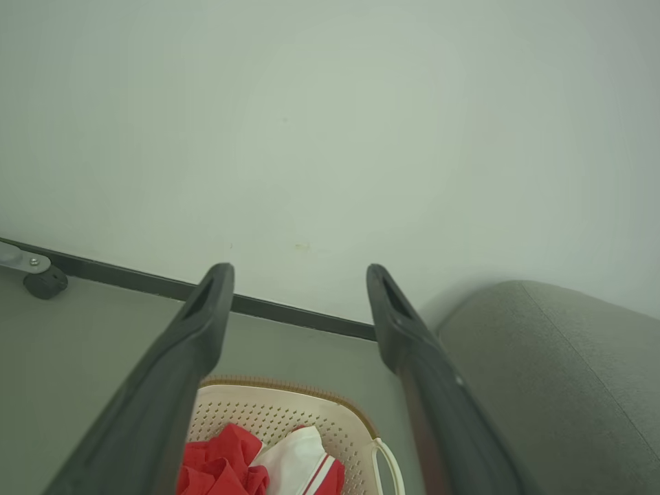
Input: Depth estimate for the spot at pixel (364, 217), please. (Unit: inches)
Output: 24.2 in
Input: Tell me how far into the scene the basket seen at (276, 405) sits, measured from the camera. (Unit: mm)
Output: 469 mm
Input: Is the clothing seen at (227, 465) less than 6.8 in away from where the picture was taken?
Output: nope
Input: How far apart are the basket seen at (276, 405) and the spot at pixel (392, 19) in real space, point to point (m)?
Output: 0.558 m
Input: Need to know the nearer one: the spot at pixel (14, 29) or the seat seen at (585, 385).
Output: the spot at pixel (14, 29)
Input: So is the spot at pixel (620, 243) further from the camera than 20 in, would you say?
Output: yep
